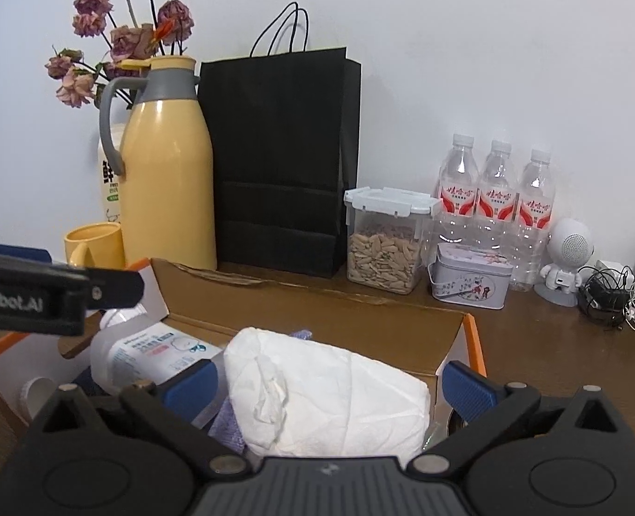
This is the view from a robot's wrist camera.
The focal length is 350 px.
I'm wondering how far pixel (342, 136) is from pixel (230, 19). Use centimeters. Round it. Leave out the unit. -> 37
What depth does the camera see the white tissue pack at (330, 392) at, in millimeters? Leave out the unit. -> 160
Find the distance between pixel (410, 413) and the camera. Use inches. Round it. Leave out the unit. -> 6
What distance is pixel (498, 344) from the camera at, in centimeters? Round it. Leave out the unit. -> 34
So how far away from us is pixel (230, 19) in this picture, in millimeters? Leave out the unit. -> 530
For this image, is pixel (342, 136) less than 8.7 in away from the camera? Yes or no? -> No
